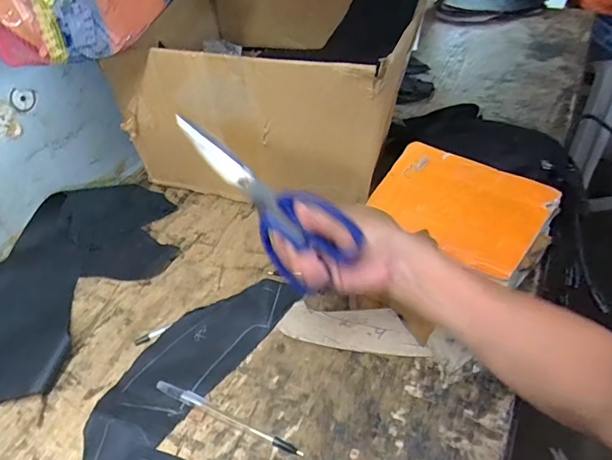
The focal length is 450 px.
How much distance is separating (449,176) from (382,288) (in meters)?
0.268

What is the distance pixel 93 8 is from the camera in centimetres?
42.0

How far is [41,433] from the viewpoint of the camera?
1.416 ft

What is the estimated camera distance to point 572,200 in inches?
22.23

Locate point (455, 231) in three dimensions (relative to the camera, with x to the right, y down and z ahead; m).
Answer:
(0.177, 0.001, 0.555)

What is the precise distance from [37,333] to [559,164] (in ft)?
2.160

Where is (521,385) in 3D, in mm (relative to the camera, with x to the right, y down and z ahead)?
(174, 125, 385)

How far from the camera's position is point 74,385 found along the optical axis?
1.539 feet

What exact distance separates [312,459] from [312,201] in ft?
0.755

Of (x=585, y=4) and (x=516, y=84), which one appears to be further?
(x=585, y=4)

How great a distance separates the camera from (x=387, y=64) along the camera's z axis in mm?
472

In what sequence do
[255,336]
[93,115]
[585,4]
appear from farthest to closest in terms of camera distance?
[585,4] > [93,115] > [255,336]

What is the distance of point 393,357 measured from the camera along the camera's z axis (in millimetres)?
479

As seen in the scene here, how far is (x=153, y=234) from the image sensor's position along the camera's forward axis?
63.9 cm

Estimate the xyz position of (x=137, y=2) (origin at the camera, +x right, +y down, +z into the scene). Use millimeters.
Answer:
(-181, -244, 464)

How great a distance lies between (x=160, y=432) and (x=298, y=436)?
0.426ft

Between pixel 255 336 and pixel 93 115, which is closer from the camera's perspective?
pixel 255 336

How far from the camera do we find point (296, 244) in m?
0.384

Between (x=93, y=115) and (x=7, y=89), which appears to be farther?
(x=93, y=115)

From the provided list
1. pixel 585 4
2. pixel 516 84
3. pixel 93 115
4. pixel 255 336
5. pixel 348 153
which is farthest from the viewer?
pixel 585 4

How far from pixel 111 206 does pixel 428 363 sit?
48.2 cm

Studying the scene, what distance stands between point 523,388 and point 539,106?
0.613 metres

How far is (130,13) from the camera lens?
1.500ft
